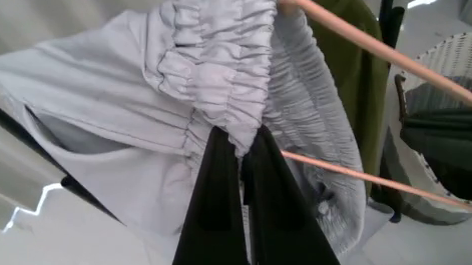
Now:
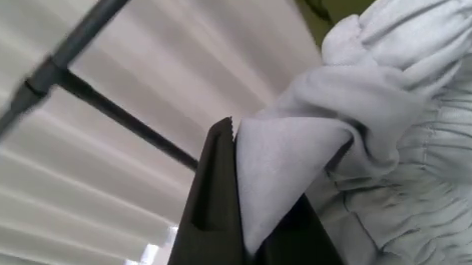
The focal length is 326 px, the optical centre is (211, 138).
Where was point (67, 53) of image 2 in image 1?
out of view
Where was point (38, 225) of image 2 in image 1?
out of view
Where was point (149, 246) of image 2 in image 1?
out of view
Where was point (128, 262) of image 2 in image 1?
out of view
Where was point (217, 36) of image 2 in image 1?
[101, 20]
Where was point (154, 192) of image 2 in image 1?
[2, 166]
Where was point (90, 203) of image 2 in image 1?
out of view
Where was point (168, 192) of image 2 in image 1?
[19, 168]
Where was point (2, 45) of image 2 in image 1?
out of view
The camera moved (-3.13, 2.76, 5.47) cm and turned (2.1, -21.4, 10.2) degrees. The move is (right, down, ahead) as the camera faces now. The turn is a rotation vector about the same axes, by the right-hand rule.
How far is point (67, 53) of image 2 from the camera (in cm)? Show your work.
Same point in image 1: out of view, so can't triangulate
Depth by eye ≈ 39.7 cm
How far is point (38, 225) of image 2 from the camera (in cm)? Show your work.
Same point in image 1: out of view, so can't triangulate
Depth by eye ≈ 138.1 cm
